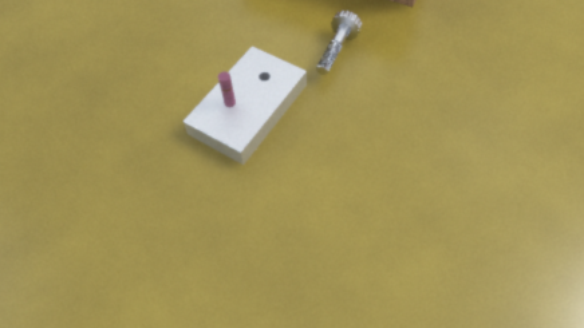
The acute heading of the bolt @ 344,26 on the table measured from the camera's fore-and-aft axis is 28 deg.
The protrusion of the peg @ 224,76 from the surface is 2.2 cm.
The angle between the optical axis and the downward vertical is 31 deg.
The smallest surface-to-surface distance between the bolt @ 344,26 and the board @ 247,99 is 0.7 cm.
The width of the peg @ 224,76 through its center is 0.7 cm.
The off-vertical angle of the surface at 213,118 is 90 deg.
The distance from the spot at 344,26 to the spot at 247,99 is 8.1 cm.
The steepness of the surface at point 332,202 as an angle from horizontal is 0 deg.
